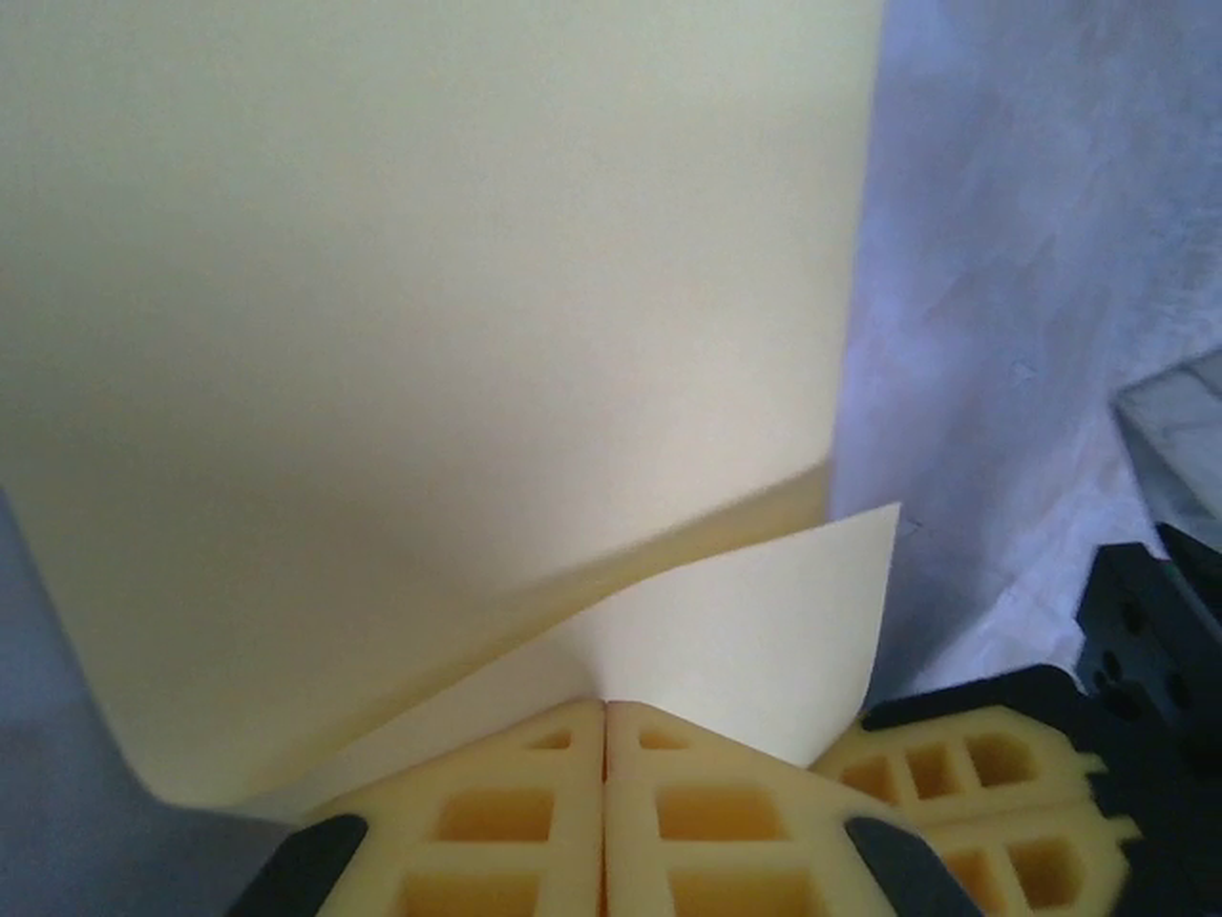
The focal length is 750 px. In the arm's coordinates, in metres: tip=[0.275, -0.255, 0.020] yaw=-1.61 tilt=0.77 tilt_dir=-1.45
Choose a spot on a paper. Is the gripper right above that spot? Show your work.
Paper: pixel (749, 640)
Where the gripper would land: (568, 713)
Gap right in the picture ≈ 0.035 m
Gap up in the picture ≈ -0.002 m
Picture right, in the arm's axes = (cos(yaw), sin(yaw)) = (cos(-1.61), sin(-1.61)) = (-0.039, -0.999)
Picture up, in the arm's axes = (-sin(yaw), cos(yaw)) = (0.999, -0.039)
Move = gap right × picture right + gap up × picture up = 0.035 × (-0.039, -0.999) + (-0.002) × (0.999, -0.039) = (-0.003, -0.035) m
New position = tip + move = (0.275, -0.255) + (-0.003, -0.035) = (0.272, -0.290) m
Length of the move = √((-0.003)² + (-0.035)²) = 0.035 m
Lined up (within 0.02 m)? 0.035 ≥ 0.02, so no
